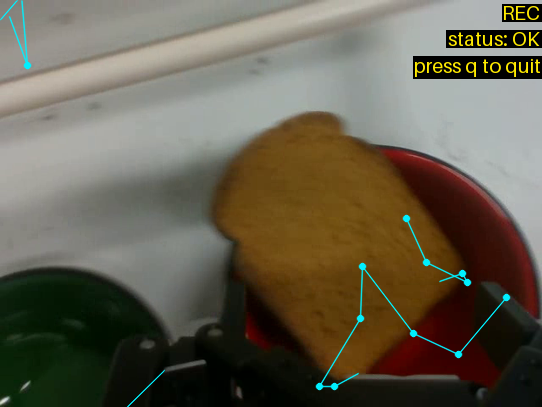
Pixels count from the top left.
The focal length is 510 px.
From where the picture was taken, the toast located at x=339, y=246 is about 266 mm away.
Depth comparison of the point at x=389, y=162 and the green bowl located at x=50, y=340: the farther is the green bowl located at x=50, y=340.
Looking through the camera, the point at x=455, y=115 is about 354 mm away.
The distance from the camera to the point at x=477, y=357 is 271 mm.
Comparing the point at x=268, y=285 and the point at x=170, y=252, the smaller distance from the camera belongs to the point at x=268, y=285.
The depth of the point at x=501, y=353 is 151 mm.
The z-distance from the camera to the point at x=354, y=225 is 268 mm.
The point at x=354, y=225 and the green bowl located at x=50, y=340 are 209 mm apart.
